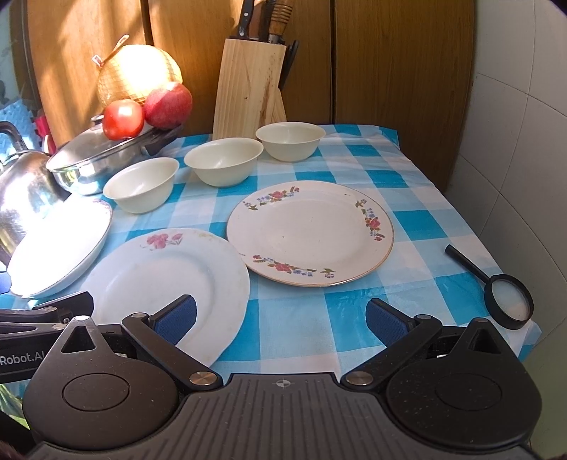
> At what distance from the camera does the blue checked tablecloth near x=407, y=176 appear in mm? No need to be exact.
In this image, the depth of the blue checked tablecloth near x=407, y=176 is roughly 385 mm.
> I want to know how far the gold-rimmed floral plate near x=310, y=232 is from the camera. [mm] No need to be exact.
The gold-rimmed floral plate near x=310, y=232 has a depth from the camera of 278 mm.
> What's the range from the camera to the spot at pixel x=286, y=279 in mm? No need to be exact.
The spot at pixel x=286, y=279 appears at a camera distance of 217 mm.
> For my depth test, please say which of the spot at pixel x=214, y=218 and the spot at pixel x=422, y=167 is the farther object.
In terms of distance to the camera, between the spot at pixel x=214, y=218 and the spot at pixel x=422, y=167 the larger belongs to the spot at pixel x=422, y=167.
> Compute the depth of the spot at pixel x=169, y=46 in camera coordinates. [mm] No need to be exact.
The spot at pixel x=169, y=46 lies at roughly 401 mm from the camera.
